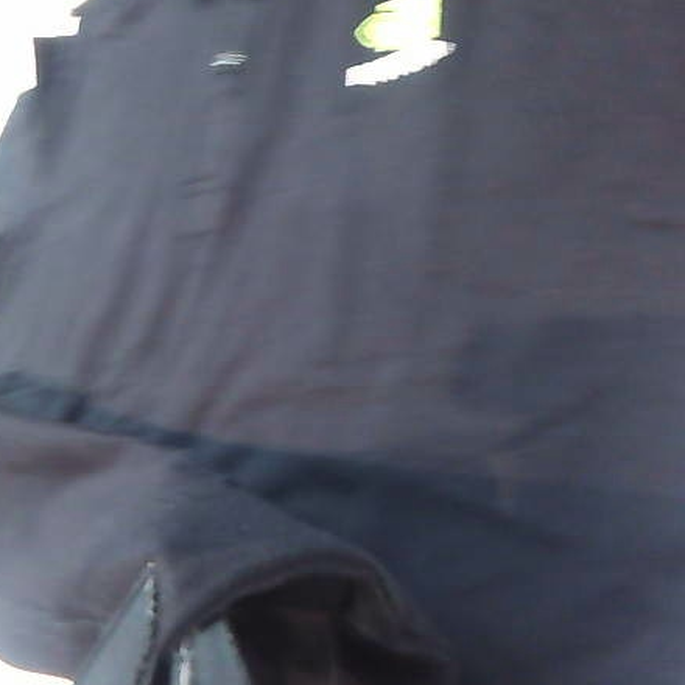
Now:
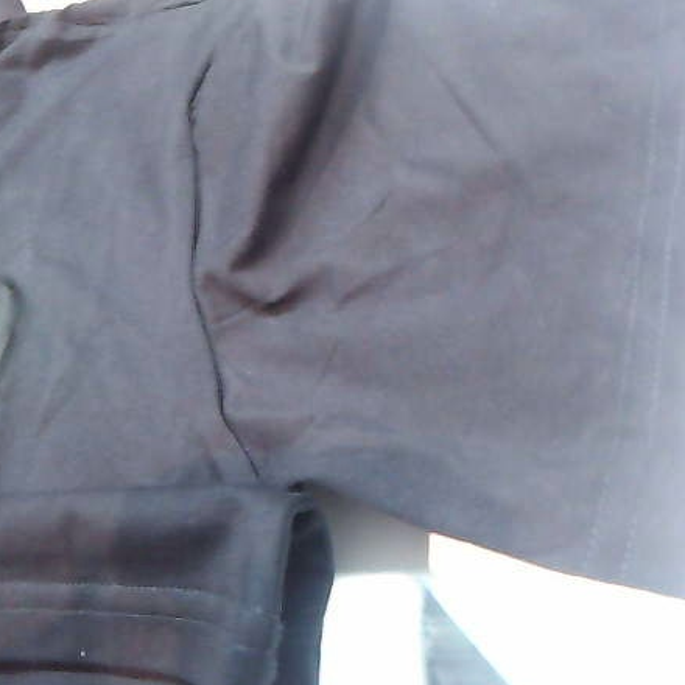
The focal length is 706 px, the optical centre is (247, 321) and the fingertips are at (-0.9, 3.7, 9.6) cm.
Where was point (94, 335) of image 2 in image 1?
[558, 3]
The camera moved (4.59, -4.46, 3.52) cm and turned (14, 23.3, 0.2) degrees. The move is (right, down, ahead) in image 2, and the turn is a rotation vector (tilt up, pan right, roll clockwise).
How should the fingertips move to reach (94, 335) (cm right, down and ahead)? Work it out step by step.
Match in image 1: (558, 3)
Lens distortion: small
With the camera's turn undone = (558, 3) rotated by (-14, -23.3, -0.2) degrees = (241, 211)
Parallax in x = 241 - 94 = 147 px
Pixels from centre = 241 - 247 = -6 px
Depth = (focal length · move right - pixels from centre · move ahead) / parallax = (706 · 4.59 - (-6) · 3.52) / 147 = (3240.54 - (-21.12)) / 147 = 3261.66 / 147 = 22.2 cm
Right of the camera = (x - centre x) · depth / focal length = (94 - 247) · 22.2 / 706 = -4.8 cm
Down from the camera = (y - centre y) · depth / focal length = (335 - 321) · 22.2 / 706 = 0.4 cm
Offset = (right, down, depth) - fingertips = (-4.8, 0.4, 22.2) - (-0.9, 3.7, 9.6) = (-3.9, -3.3, 12.6) cm
Between the fingers? no
